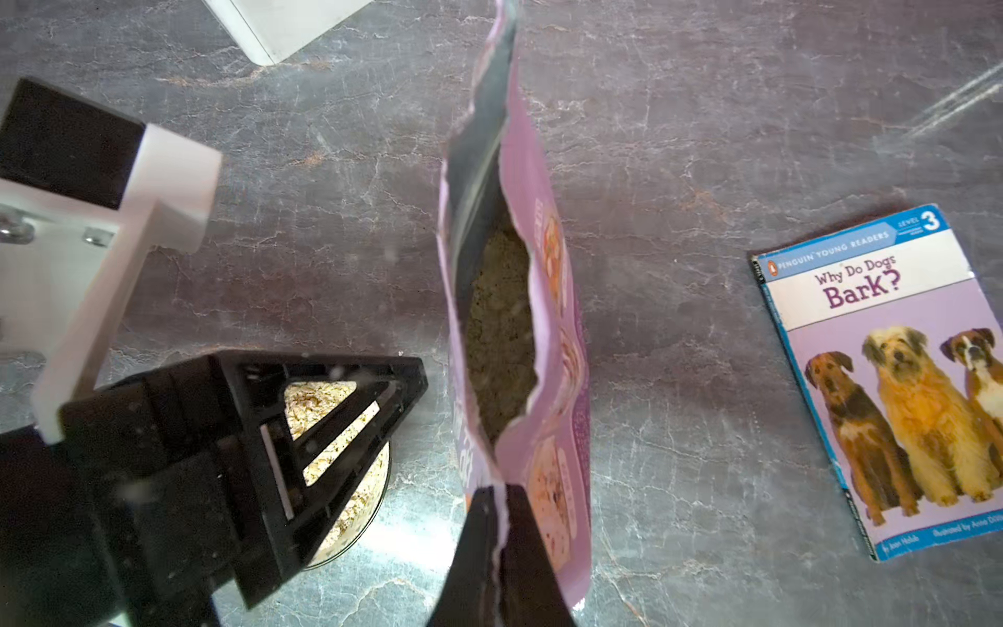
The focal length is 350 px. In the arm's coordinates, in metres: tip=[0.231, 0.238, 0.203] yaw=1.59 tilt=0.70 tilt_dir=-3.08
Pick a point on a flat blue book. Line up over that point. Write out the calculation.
Flat blue book: at (889, 380)
Where the gripper would land: (505, 435)
Offset right in the image ~ 0.306 m
Offset up in the image ~ 0.042 m
Image right, in the arm's axes = (cos(yaw), sin(yaw)) = (cos(1.59), sin(1.59)) = (-0.019, 1.000)
Image up, in the arm's axes = (-sin(yaw), cos(yaw)) = (-1.000, -0.019)
Move = offset right * image right + offset up * image up = 0.306 * (-0.019, 1.000) + 0.042 * (-1.000, -0.019) = (-0.048, 0.305) m
Target = tip + move = (0.231, 0.238) + (-0.048, 0.305) = (0.183, 0.543) m
Length of the move = sqrt((-0.048)**2 + 0.305**2) = 0.309 m
Lined up already (within 0.02 m)? 0.309 >= 0.02, so no
